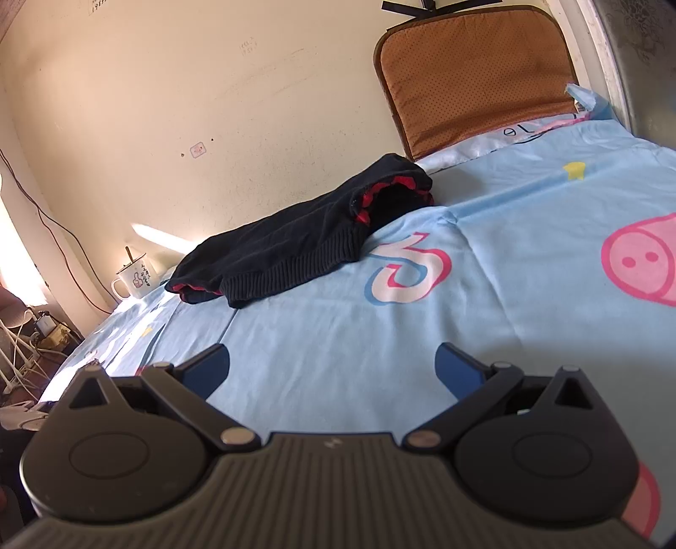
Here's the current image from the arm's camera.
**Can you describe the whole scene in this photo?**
A bed with a light blue printed cover stands beside a cream wall, with a dark garment with red trim lying on it. A white mug is near the wall on the left, and a brown panel with a dark edge stands at the far end. The dark gripper with two blue-lined jaws is in the foreground.

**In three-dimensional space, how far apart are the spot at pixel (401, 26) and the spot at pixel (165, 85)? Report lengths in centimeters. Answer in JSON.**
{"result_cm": 45}

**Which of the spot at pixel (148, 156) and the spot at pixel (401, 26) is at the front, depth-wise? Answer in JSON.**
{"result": "spot at pixel (401, 26)"}

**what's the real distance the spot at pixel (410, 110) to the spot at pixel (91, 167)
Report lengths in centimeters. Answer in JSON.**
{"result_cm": 73}

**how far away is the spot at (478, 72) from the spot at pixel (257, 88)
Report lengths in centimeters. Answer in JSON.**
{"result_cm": 38}

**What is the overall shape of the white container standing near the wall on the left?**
Roughly cylindrical, with a handle

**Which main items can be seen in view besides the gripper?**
Dark garment, white mug, blue printed cover, brown panel, cables

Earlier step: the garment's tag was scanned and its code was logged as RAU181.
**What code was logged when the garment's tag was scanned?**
The logged code was RAU181.

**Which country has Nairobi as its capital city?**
Kenya

